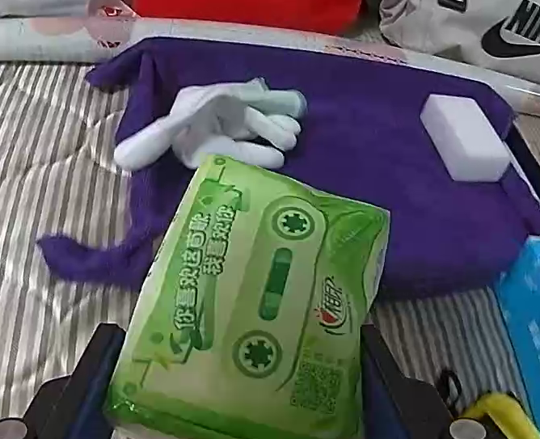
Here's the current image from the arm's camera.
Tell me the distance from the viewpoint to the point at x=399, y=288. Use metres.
0.294 metres.

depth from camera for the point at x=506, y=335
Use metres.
0.310 metres.

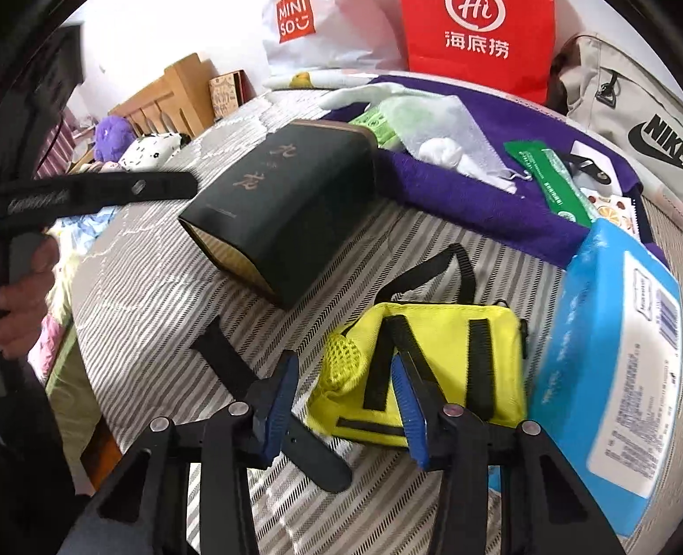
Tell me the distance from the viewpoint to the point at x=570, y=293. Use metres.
0.118 metres.

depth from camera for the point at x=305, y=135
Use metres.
0.165 metres.

